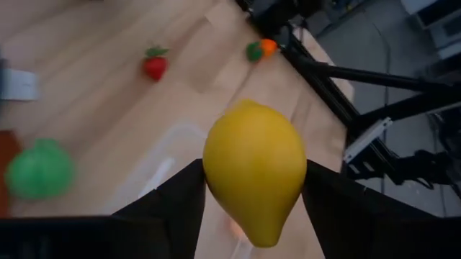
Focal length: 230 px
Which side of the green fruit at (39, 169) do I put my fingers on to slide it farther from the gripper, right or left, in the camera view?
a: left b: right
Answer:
b
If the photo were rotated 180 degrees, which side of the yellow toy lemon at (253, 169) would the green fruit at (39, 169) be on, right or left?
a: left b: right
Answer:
b
